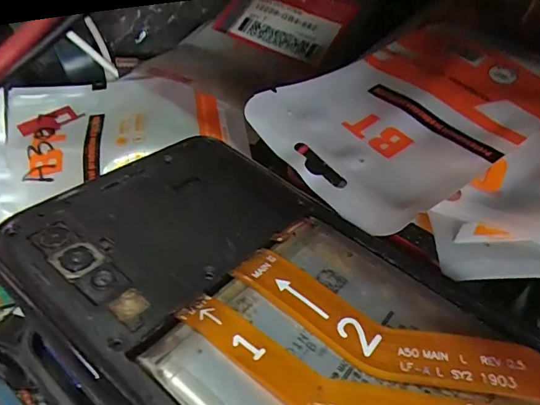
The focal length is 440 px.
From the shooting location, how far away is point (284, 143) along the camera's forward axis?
14.6 centimetres

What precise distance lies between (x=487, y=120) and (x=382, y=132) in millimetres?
38

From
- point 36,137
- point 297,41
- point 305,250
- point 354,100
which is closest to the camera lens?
point 305,250

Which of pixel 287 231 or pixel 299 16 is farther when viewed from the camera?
pixel 299 16

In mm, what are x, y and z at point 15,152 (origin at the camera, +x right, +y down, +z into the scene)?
(-108, -21, 191)

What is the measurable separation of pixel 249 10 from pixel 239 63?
0.045 m

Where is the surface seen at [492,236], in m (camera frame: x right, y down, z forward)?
(0.067, 0.010, 0.130)

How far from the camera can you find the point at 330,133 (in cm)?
15.6

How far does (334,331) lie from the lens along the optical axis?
0.095m

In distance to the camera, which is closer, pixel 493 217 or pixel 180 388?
pixel 180 388

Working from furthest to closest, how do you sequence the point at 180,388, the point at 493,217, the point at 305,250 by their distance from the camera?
the point at 493,217 > the point at 305,250 > the point at 180,388

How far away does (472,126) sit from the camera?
15.4 centimetres

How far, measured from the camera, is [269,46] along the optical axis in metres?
0.244

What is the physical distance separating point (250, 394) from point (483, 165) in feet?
0.348

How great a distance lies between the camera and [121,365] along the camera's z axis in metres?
0.084

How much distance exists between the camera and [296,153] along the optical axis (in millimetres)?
144

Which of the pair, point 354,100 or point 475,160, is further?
point 354,100

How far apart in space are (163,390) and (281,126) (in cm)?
9.4

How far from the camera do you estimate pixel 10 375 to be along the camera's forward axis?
0.484 feet

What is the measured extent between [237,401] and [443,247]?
0.079 metres

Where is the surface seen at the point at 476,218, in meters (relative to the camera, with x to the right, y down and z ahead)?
(0.064, 0.005, 0.134)

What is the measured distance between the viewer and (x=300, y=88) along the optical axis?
0.167 meters

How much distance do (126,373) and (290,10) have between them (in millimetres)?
227
